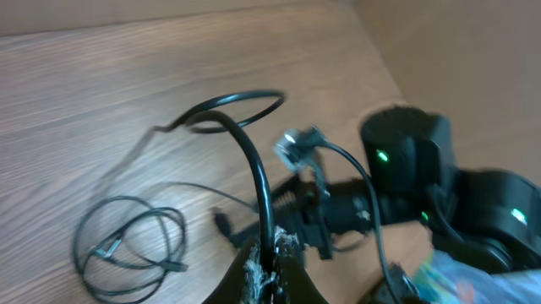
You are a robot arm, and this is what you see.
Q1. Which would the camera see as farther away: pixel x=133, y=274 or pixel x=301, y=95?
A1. pixel x=301, y=95

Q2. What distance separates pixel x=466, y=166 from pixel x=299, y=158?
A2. about 806 mm

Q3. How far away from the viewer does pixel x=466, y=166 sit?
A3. about 848 mm

